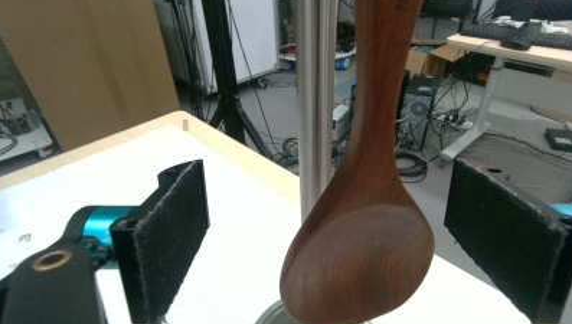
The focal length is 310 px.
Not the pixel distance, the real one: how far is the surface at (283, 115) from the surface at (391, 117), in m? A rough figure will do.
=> roughly 2.2 metres
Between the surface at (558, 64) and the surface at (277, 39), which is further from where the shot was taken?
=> the surface at (277, 39)
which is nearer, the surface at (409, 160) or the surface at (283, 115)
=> the surface at (409, 160)
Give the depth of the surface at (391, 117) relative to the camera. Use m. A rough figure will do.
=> roughly 0.1 metres
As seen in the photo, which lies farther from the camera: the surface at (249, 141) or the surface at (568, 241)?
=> the surface at (249, 141)
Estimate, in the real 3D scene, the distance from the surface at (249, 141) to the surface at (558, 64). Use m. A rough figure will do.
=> roughly 1.4 metres
